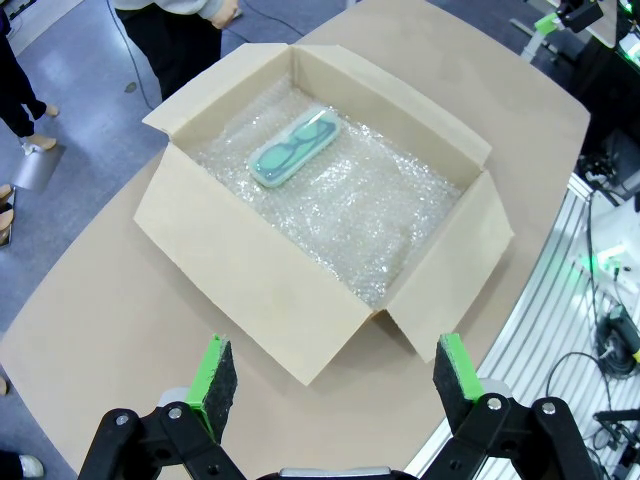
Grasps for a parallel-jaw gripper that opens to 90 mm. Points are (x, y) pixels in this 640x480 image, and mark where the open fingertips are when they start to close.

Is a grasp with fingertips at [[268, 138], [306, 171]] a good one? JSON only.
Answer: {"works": true}

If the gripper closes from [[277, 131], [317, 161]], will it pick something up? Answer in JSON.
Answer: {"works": true}

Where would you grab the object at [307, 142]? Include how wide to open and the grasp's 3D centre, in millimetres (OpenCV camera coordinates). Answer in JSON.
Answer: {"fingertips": [[274, 132], [316, 164]], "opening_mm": 90, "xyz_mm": [-39, -152, 547]}

